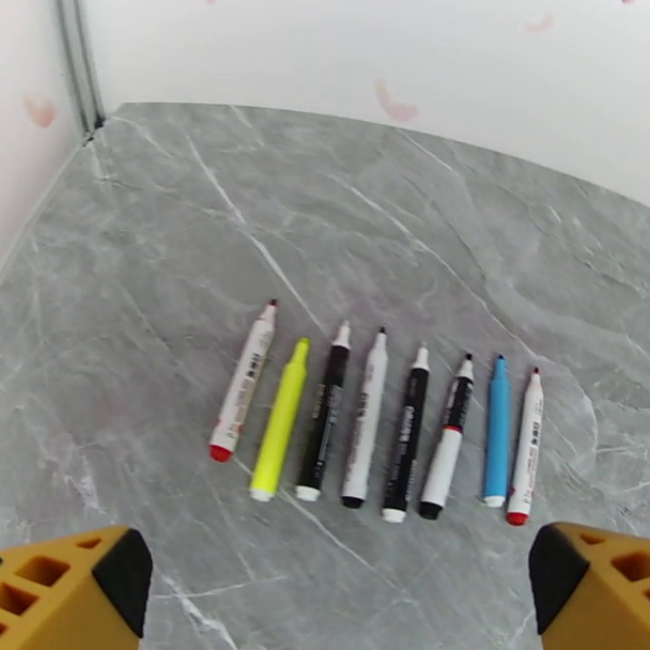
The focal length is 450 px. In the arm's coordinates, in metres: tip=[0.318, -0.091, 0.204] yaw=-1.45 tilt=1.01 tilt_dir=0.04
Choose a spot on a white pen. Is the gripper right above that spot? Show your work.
White pen: at (236, 402)
Where the gripper would land: (309, 566)
Gap right in the picture ~ -0.052 m
Gap up in the picture ~ 0.107 m
Picture right, in the arm's axes = (cos(yaw), sin(yaw)) = (cos(-1.45), sin(-1.45)) = (0.121, -0.993)
Picture up, in the arm's axes = (-sin(yaw), cos(yaw)) = (0.993, 0.121)
Move = gap right * picture right + gap up * picture up = -0.052 * (0.121, -0.993) + 0.107 * (0.993, 0.121) = (0.100, 0.065) m
Goal = tip + move = (0.318, -0.091) + (0.100, 0.065) = (0.418, -0.026) m
Distance to move = sqrt(0.100**2 + 0.065**2) = 0.119 m
Lined up (within 0.02 m)? 0.119 >= 0.02, so no
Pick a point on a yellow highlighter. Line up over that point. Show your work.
Yellow highlighter: at (272, 452)
Where the gripper would land: (309, 566)
Gap right in the picture ~ -0.026 m
Gap up in the picture ~ 0.075 m
Picture right, in the arm's axes = (cos(yaw), sin(yaw)) = (cos(-1.45), sin(-1.45)) = (0.121, -0.993)
Picture up, in the arm's axes = (-sin(yaw), cos(yaw)) = (0.993, 0.121)
Move = gap right * picture right + gap up * picture up = -0.026 * (0.121, -0.993) + 0.075 * (0.993, 0.121) = (0.071, 0.035) m
Goal = tip + move = (0.318, -0.091) + (0.071, 0.035) = (0.389, -0.056) m
Distance to move = sqrt(0.071**2 + 0.035**2) = 0.079 m
Lined up before the move (within 0.02 m)? 0.079 >= 0.02, so no
